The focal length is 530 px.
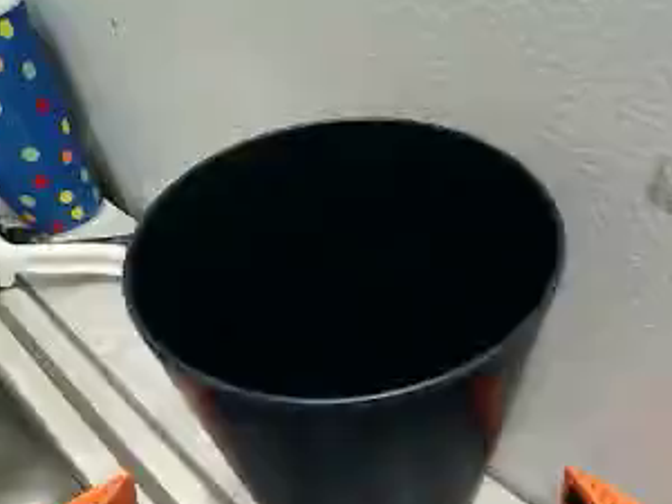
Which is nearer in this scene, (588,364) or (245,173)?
(245,173)

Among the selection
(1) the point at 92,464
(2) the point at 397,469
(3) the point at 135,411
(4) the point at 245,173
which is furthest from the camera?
(3) the point at 135,411

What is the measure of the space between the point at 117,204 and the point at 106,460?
0.255m

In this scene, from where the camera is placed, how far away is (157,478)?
0.823 ft

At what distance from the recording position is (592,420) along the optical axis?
17.4 centimetres

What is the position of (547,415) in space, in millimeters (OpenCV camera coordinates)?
(79, 61, 190)

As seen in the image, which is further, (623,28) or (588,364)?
(588,364)

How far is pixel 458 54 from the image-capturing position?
0.153m

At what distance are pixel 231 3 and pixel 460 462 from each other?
18.6 cm

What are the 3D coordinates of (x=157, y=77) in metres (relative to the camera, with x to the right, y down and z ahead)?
(-0.091, -0.086, 0.297)

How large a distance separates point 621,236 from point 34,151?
370 millimetres

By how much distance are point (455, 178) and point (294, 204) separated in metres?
0.044

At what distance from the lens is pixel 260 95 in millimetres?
233

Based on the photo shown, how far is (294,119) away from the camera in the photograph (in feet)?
0.732

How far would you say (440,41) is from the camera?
15.6 cm

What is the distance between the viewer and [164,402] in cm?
28.7

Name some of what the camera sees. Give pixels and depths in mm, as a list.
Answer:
- black cup (357, 484): 99 mm

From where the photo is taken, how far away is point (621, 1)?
11.8cm
